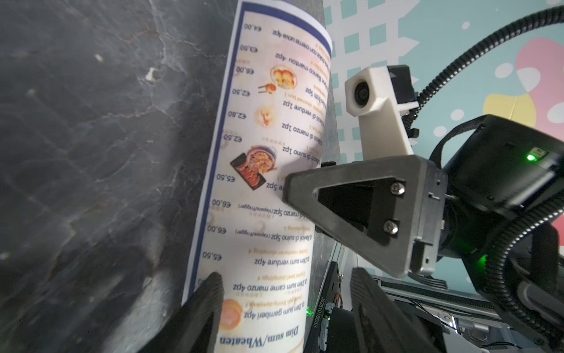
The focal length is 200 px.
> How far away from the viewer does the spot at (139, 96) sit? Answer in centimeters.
~9.3 cm
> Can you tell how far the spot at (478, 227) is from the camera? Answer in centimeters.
~16.6 cm
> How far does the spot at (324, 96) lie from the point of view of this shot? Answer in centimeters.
~13.3 cm
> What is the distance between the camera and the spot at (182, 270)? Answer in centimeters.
~11.0 cm
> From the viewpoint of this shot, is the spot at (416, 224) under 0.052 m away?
nope
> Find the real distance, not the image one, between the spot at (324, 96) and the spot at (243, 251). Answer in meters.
~0.103 m
